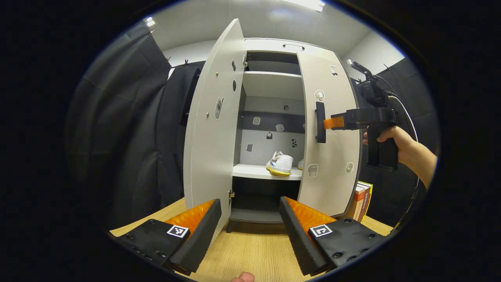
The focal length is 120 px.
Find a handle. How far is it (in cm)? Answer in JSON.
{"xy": [321, 108], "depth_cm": 34.2}
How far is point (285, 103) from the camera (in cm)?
62.7
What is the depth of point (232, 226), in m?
0.467
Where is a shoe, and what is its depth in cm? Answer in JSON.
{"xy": [279, 165], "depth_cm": 39.4}
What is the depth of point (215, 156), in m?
0.267
